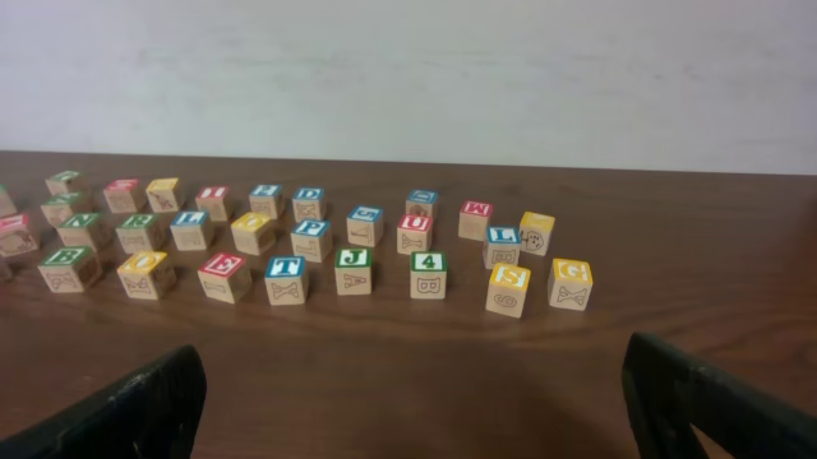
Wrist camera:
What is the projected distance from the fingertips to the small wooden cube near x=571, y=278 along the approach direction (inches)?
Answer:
8.6 in
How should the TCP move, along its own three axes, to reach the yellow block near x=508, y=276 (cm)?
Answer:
right by 8.4 cm, down by 10.6 cm, forward by 22.2 cm
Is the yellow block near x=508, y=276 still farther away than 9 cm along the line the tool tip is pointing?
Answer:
yes
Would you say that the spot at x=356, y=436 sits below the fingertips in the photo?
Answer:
yes
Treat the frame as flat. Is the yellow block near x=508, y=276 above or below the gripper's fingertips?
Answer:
above
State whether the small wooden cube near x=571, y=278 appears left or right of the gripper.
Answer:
right
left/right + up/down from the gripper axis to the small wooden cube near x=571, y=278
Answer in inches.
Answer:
right by 5.3 in, down by 4.2 in
